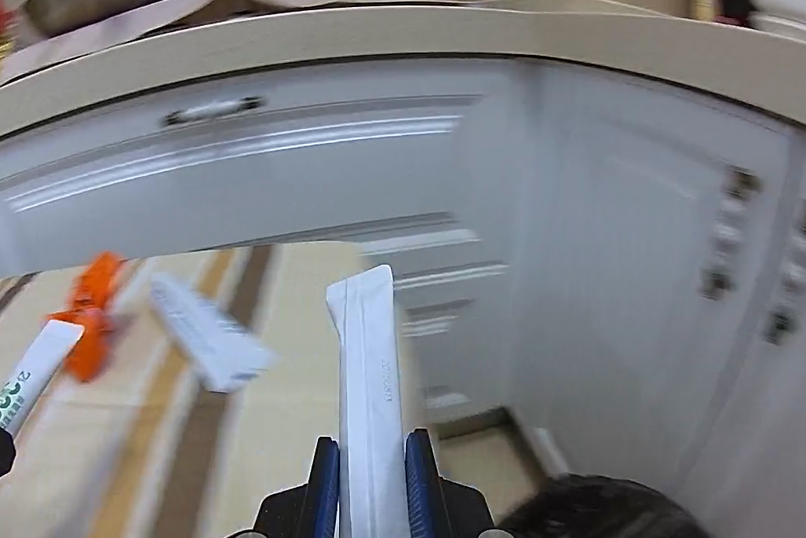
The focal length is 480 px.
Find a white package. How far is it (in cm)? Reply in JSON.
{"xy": [370, 483], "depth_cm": 11.4}
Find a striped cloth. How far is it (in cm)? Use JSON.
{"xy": [135, 469], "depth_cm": 22.1}
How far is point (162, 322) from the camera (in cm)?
33.9
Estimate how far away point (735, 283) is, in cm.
33.2
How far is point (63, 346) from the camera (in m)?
0.167
